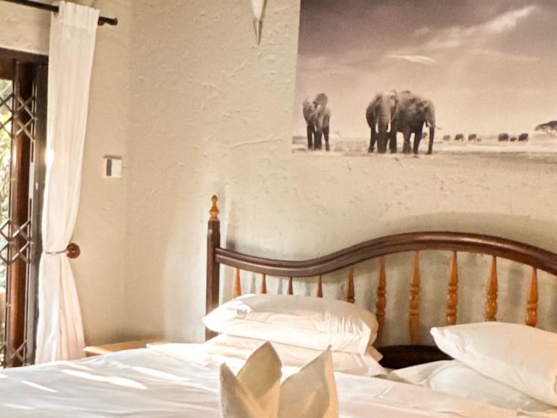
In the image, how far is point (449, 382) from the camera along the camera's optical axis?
269 centimetres

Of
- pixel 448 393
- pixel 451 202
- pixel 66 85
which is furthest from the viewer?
pixel 66 85

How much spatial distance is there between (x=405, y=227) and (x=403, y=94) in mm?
524

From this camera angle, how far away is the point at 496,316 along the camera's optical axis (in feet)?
9.79

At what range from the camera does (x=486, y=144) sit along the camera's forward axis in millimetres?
2976

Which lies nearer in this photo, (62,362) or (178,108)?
(62,362)

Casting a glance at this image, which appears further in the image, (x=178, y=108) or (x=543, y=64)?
(x=178, y=108)

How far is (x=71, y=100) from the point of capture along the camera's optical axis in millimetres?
3754

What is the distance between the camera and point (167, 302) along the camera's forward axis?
411 cm

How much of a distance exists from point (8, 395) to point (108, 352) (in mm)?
1188

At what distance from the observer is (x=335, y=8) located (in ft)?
10.9

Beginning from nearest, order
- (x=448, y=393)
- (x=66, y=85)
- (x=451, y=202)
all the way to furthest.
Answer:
(x=448, y=393), (x=451, y=202), (x=66, y=85)

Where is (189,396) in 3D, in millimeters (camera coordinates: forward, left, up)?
(2523, 273, -568)

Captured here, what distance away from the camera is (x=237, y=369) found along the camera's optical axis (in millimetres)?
2948

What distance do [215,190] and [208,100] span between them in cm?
44

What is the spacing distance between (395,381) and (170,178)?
5.69ft

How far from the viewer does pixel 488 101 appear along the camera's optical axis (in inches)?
116

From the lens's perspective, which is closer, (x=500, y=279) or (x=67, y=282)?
(x=500, y=279)

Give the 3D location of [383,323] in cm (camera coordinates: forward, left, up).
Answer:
(326, -41, -44)

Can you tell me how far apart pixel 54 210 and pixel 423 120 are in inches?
68.2

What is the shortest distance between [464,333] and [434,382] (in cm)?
19

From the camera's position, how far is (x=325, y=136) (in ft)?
11.1

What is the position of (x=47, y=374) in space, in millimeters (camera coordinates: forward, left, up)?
(2689, 764, -545)
